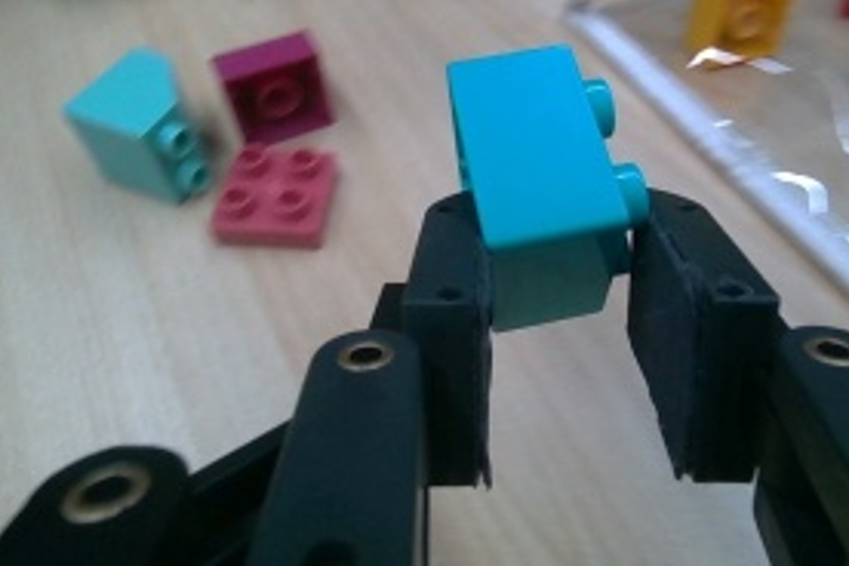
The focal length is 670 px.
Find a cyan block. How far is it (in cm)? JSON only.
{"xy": [558, 201], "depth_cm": 9.1}
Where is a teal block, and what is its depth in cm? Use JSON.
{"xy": [130, 118], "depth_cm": 19.0}
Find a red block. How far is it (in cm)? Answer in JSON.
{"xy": [275, 201], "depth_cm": 19.5}
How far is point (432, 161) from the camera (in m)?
0.225
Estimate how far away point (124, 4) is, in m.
0.276
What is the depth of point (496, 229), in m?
0.089
